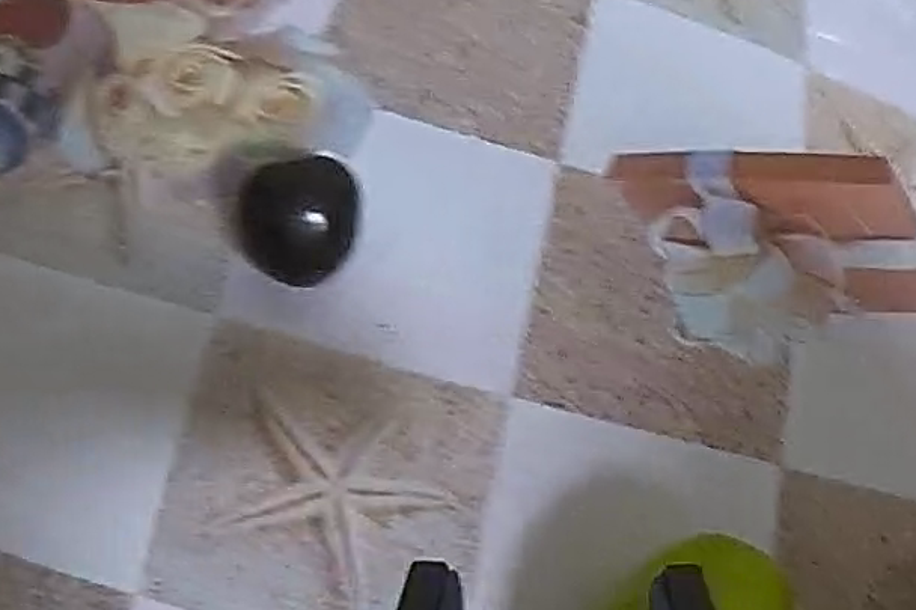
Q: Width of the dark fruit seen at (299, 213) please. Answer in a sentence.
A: The dark fruit seen at (299, 213) is roughly 2.6 cm across.
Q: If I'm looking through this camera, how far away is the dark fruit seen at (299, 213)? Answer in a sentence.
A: From the viewpoint of this photo, the dark fruit seen at (299, 213) is 18.0 cm away.
